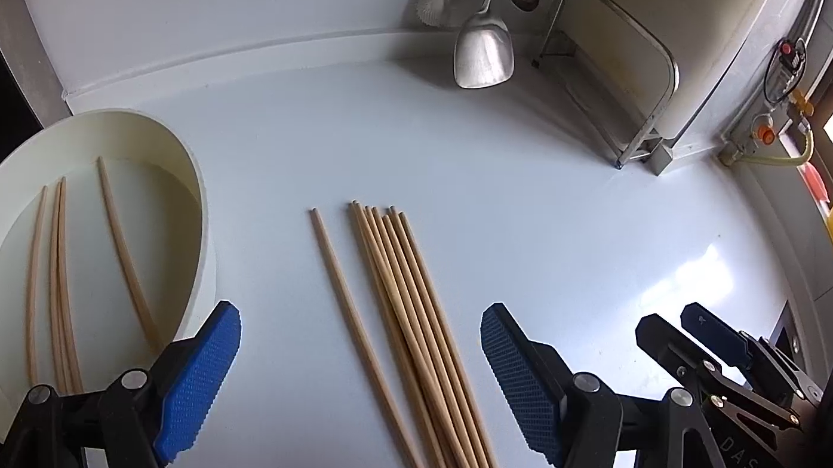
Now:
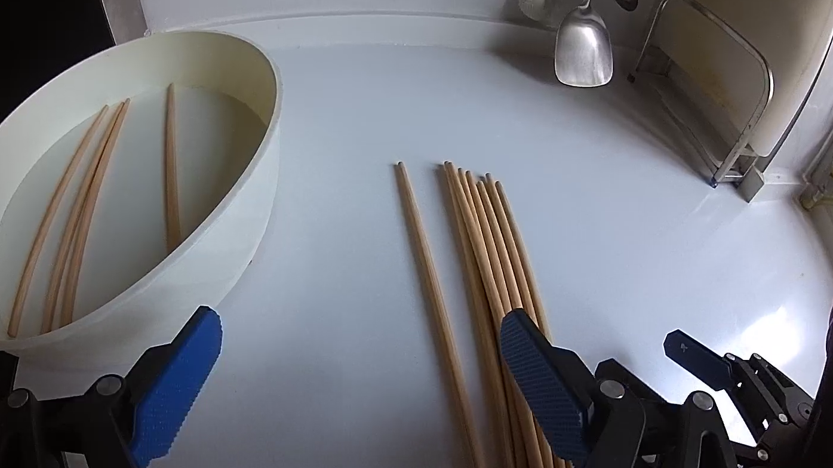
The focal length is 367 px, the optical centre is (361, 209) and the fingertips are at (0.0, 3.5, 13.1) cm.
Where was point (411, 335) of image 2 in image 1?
[342, 358]
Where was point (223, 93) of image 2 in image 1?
[149, 163]
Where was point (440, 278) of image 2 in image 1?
[359, 308]
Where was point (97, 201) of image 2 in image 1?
[67, 279]
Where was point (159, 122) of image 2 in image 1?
[97, 196]
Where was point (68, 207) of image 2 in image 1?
[45, 290]
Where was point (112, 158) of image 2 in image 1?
[67, 237]
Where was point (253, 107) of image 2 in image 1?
[179, 177]
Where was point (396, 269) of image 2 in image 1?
[323, 308]
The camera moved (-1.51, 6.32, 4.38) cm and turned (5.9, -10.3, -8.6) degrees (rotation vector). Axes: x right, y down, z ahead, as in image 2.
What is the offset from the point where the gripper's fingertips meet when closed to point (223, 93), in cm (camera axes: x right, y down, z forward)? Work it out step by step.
Same point in image 1: (149, 163)
Lens distortion: large, but it mostly cancels out here
Corrected for the turn = (149, 163) rotated by (-5.9, 10.3, 8.6) degrees = (237, 179)
Parallax in y = 179 - 93 = 86 px
Pixels from centre = 179 - 209 = -30 px
Depth = (focal length * move down - pixels from centre * move ahead) / parallax = (367 * 6.32 - (-30) * 4.38) / 86 = (2319.44 - (-131.4)) / 86 = 2450.84 / 86 = 28.5 cm
Right of the camera ≈ -11.7 cm
Down from the camera ≈ -9.9 cm
Offset = (right, down, depth) - fingertips = (-11.7, -9.9, 28.5) - (0.0, 3.5, 13.1) = (-11.7, -13.4, 15.4) cm
Between the fingers? no
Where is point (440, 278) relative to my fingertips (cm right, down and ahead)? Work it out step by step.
Same point in image 1: (359, 308)
Lens distortion: small
Corrected for the turn = (359, 308) rotated by (-5.9, 10.3, 8.6) degrees = (408, 355)
Parallax in y = 355 - 278 = 77 px
Pixels from centre = 355 - 209 = 146 px
Depth = (focal length * move down - pixels from centre * move ahead) / parallax = (367 * 6.32 - 146 * 4.38) / 77 = (2319.44 - 639.48) / 77 = 1679.96 / 77 = 21.8 cm
Right of the camera ≈ 4.9 cm
Down from the camera ≈ 4.2 cm
Offset = (right, down, depth) - fingertips = (4.9, 4.2, 21.8) - (0.0, 3.5, 13.1) = (4.9, 0.7, 8.7) cm
Between the fingers? no
